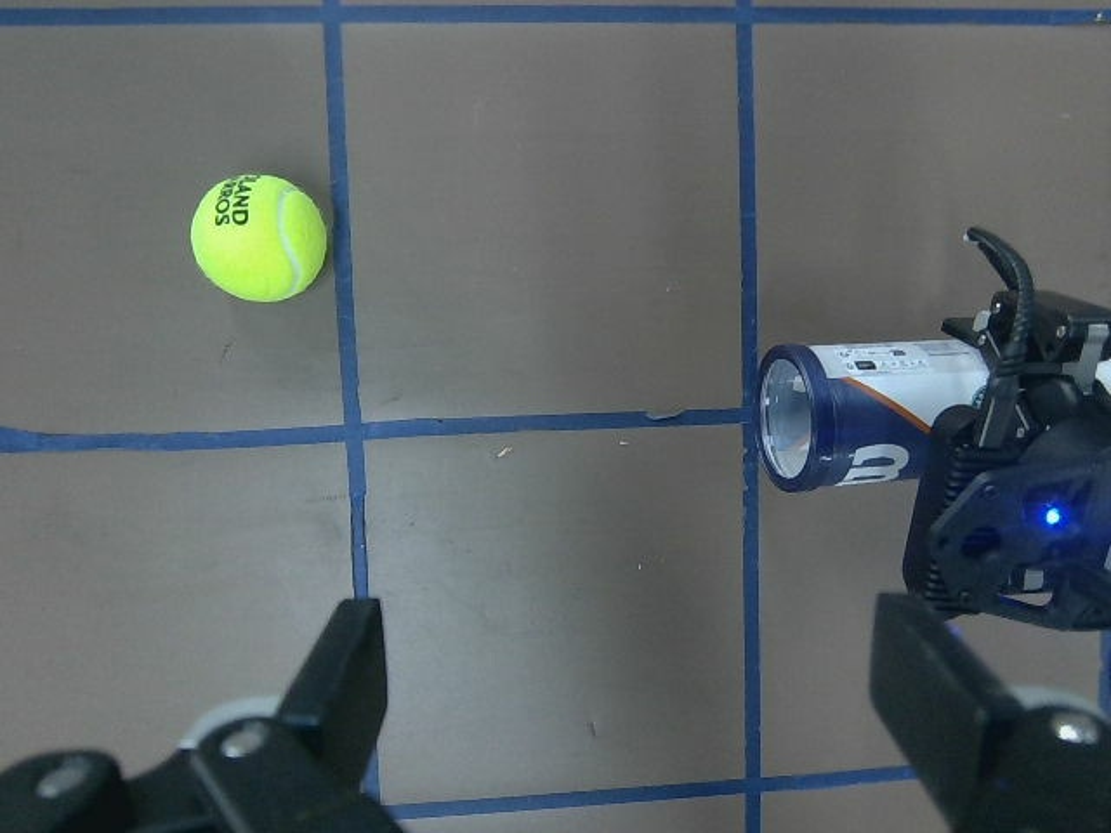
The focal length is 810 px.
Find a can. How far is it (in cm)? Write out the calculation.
Position in the image: (846, 417)
Endpoints: (871, 345), (875, 482)
Apparent span = √((875 − 871)² + (482 − 345)²) = 137 px
Physical span ≈ 6.2 cm
Depth = focal length × physical span ÷ apparent span = 810 × 6.2 ÷ 137 = 36.7 cm
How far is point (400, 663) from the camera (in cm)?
48.5
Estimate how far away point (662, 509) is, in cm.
49.3
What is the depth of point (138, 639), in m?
0.470
